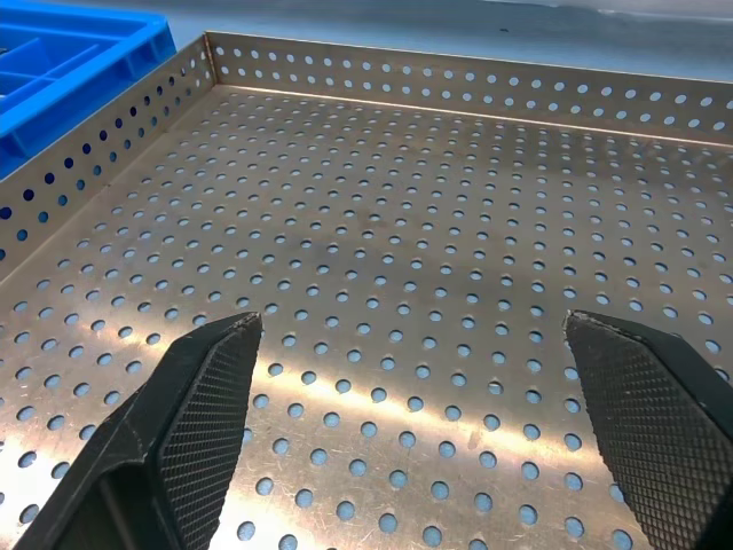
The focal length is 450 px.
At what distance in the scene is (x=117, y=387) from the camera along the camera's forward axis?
209 millimetres

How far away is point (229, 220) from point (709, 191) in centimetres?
31.6

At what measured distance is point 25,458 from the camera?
18.9 cm

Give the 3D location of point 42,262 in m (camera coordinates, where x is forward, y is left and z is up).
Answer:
(0.267, 0.189, 0.007)

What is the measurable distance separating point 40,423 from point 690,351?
238 millimetres

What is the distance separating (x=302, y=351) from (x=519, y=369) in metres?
0.103

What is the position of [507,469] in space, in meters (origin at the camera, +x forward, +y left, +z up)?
(0.182, -0.060, -0.079)

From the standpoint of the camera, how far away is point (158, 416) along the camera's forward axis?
0.206 ft

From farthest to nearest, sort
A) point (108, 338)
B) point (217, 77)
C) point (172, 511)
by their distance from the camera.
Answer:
point (217, 77) → point (108, 338) → point (172, 511)

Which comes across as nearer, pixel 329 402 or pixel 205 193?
pixel 329 402

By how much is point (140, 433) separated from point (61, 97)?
30.1 cm

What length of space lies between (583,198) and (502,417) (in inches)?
6.75

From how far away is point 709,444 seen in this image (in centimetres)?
6.1

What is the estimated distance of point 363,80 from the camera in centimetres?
37.5

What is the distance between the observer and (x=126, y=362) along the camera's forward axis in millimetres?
218

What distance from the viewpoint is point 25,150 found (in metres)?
0.263

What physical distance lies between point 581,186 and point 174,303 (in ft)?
0.877

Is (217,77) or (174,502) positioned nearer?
(174,502)

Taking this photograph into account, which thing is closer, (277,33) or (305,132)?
(305,132)

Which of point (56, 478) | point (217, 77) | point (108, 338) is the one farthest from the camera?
point (217, 77)

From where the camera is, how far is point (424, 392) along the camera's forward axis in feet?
0.673

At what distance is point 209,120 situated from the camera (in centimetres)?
37.6

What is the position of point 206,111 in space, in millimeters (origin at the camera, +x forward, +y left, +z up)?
(386, 132, 139)
